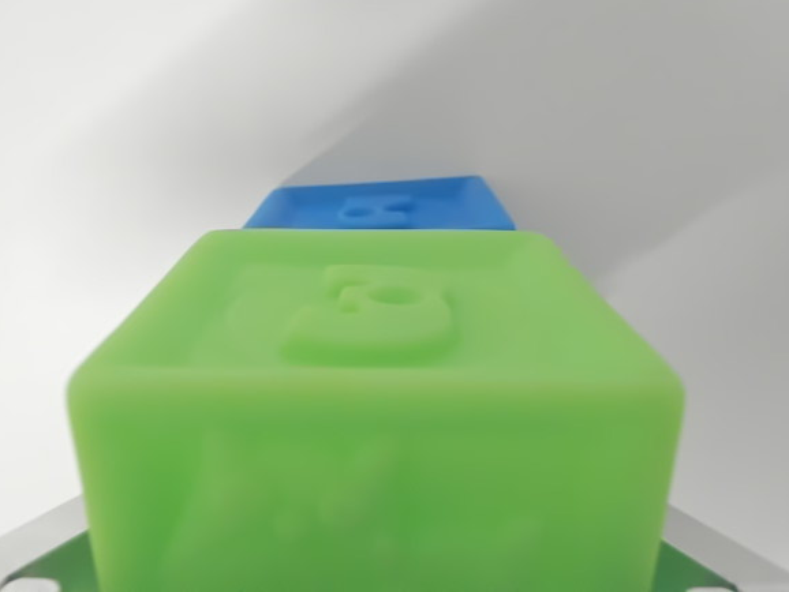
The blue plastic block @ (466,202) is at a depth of 15.4 cm.
